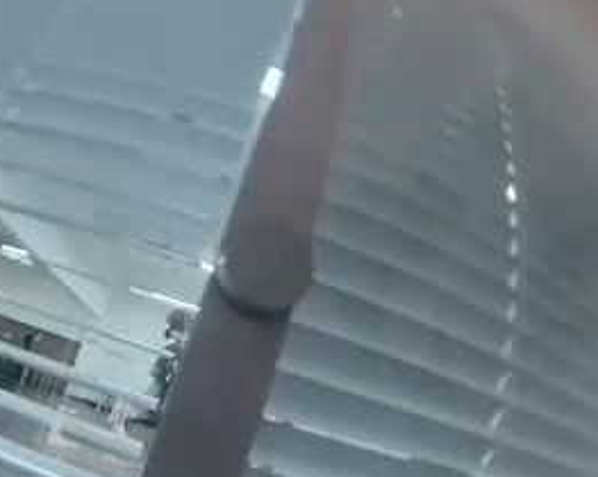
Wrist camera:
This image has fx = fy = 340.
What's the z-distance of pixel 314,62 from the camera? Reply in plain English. The range from the camera to pixel 314,62 is 185 mm.
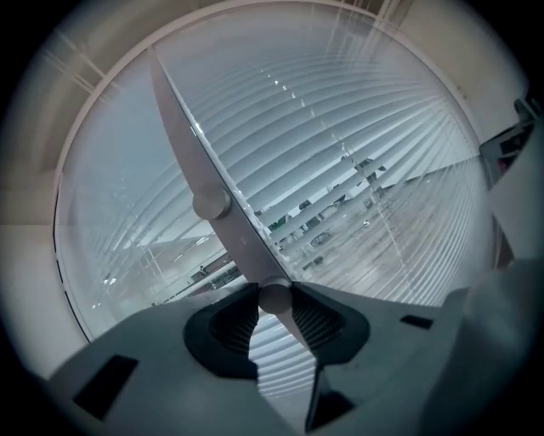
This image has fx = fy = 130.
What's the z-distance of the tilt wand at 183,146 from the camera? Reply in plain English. The range from the camera to the tilt wand at 183,146 is 118 mm.
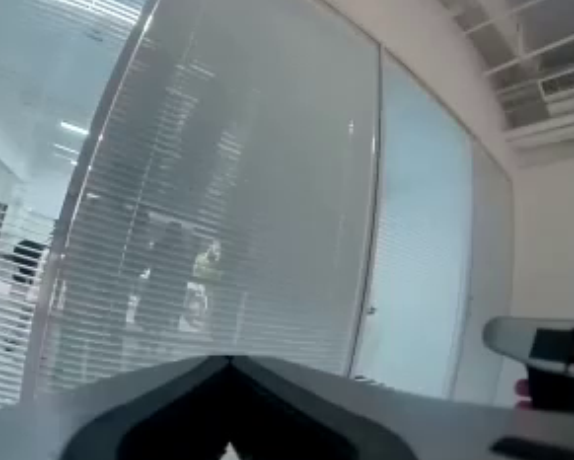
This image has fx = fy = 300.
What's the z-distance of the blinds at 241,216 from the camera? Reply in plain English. The range from the camera to the blinds at 241,216 is 950 mm.
